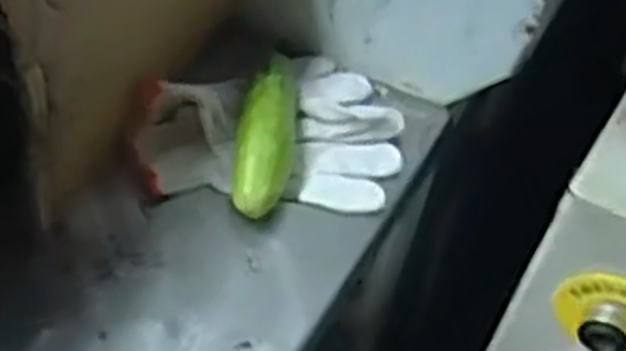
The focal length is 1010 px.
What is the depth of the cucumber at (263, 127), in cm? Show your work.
Opposite edges: (277, 54), (256, 221)
True span ≈ 11.5 cm
Span in pixels = √((277 - 256)² + (221 - 54)²) = 168 px
Distance from the camera = focal length × true span / span in pixels = 1010 × 11.5 / 168 = 69.1 cm
